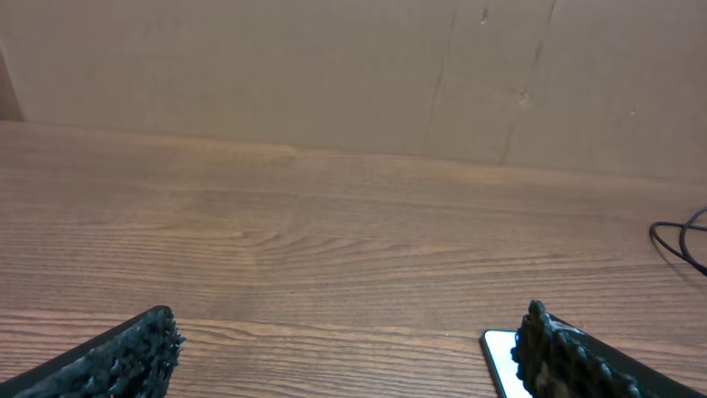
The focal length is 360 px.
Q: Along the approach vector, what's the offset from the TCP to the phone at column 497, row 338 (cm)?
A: The forward distance from the fingertips along the tool axis to the phone at column 497, row 338 is 14.7 centimeters.
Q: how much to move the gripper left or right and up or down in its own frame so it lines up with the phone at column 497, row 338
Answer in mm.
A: To line the gripper up with the phone at column 497, row 338 in its own frame, it should move 121 millimeters to the right and 164 millimeters down.
